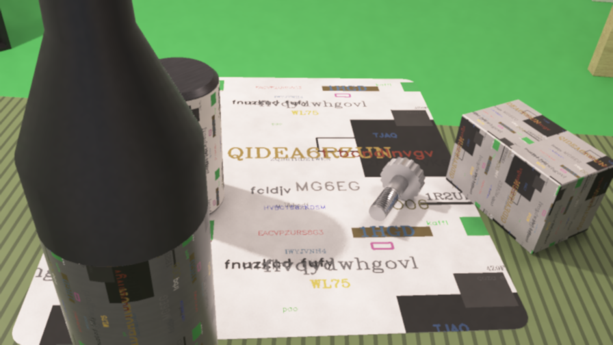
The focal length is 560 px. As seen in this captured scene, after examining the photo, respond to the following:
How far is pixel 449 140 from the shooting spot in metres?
0.594

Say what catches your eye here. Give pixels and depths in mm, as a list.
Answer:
- box [528,174]: 444 mm
- bolt [397,185]: 484 mm

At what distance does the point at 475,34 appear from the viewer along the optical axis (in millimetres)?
2429

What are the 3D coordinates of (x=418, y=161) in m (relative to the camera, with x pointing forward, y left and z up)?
(0.559, -0.111, 0.011)

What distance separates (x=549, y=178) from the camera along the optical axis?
1.399 ft

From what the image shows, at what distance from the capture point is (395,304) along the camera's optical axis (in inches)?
16.31

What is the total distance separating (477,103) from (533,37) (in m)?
0.713

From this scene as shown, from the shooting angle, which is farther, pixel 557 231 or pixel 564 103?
pixel 564 103

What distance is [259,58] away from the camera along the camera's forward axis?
2.134 m

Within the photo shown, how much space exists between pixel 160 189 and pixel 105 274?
4.7 centimetres

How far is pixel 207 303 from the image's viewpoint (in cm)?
28.6

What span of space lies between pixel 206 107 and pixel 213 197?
0.087 meters

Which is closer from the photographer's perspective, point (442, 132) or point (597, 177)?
point (597, 177)

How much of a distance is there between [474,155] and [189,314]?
0.312 meters

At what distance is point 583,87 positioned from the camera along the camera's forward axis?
2.086 meters

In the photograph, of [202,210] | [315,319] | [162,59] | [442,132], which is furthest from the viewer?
[442,132]

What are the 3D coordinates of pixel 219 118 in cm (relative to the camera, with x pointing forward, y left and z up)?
(43.9, 6.8, 4.2)

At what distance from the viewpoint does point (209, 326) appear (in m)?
0.297
